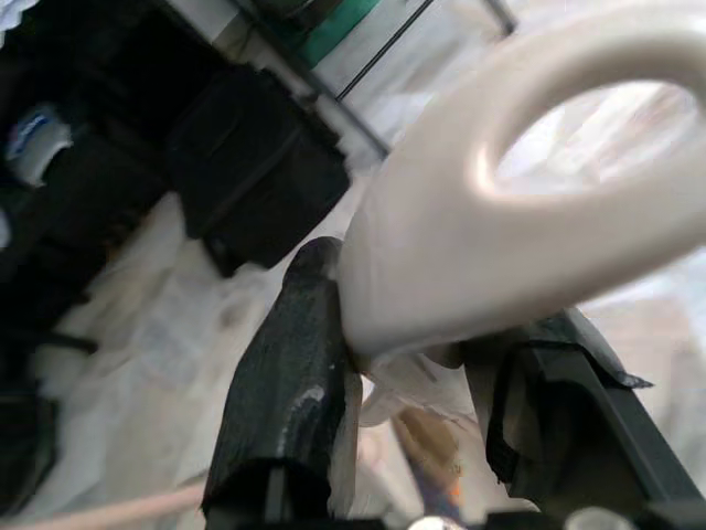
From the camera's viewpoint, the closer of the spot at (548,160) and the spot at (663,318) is the spot at (663,318).
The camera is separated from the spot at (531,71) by 3.3 inches.
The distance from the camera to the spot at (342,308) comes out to 2.7 inches.
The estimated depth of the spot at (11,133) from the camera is 41.5 inches.
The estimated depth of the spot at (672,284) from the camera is 26.8 inches.
